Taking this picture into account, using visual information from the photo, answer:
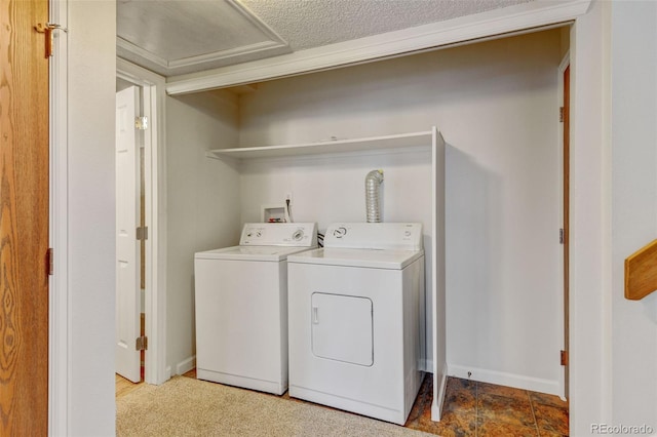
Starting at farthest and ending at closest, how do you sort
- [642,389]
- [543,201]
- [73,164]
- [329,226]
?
1. [329,226]
2. [543,201]
3. [642,389]
4. [73,164]

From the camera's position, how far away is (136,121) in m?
2.55

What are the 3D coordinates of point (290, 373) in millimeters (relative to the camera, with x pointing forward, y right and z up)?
(2352, -251, -1013)

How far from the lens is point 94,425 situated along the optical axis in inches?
50.2

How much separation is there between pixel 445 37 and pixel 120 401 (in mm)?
2932

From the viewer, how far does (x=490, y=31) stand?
1821mm

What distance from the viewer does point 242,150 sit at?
284 cm

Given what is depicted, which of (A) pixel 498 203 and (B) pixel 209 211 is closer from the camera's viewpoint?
(A) pixel 498 203

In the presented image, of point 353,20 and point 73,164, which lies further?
point 353,20

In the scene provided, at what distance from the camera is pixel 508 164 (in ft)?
8.13

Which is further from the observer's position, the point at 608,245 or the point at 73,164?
the point at 608,245

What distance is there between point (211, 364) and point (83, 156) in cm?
182

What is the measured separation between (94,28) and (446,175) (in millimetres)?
2176

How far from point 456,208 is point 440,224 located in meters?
0.36

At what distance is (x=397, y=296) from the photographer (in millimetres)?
2025

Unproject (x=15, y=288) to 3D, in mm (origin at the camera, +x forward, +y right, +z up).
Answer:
(1104, -956, -215)

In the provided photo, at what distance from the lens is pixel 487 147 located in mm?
2520

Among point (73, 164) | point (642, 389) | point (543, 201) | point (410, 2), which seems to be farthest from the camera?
point (543, 201)

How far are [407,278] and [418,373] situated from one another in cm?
81

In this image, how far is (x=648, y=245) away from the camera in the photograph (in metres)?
1.28

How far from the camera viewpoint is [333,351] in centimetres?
221

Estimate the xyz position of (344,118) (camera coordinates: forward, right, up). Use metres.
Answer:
(2.95, 0.13, 0.82)

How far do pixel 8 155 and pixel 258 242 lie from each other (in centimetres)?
201
